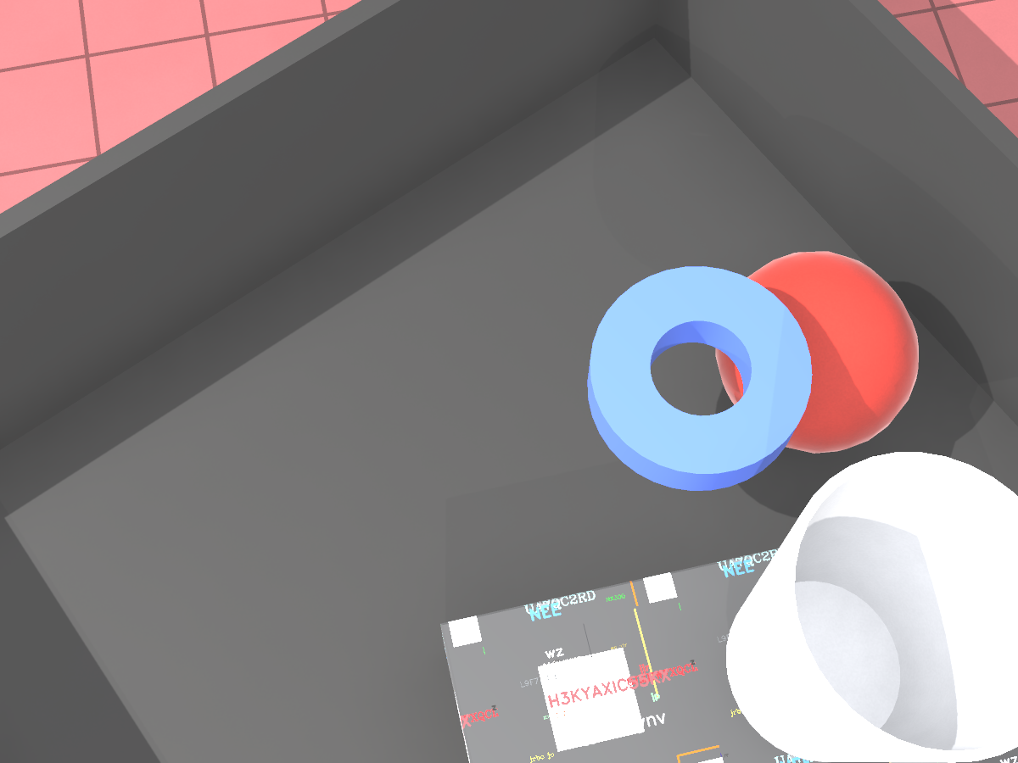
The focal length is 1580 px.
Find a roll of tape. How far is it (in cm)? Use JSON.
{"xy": [719, 324], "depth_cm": 50.3}
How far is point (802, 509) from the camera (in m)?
0.57
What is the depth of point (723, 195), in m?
0.62
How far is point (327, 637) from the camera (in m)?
0.55
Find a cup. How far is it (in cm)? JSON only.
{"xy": [887, 619], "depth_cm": 50.3}
